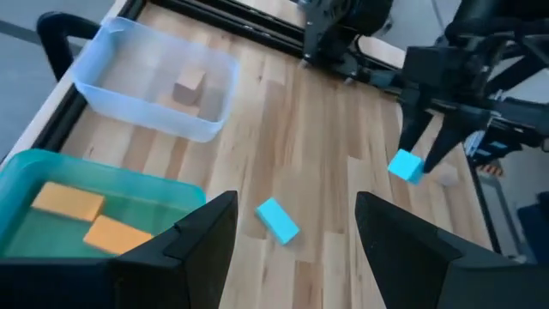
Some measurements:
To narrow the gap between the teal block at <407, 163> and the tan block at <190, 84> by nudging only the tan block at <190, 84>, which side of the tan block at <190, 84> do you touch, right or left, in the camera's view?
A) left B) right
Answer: A
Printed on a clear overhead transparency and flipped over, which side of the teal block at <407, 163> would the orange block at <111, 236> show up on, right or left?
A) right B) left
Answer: A
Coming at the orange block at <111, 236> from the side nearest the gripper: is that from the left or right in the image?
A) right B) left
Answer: A
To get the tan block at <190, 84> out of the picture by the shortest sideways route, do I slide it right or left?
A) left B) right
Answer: A
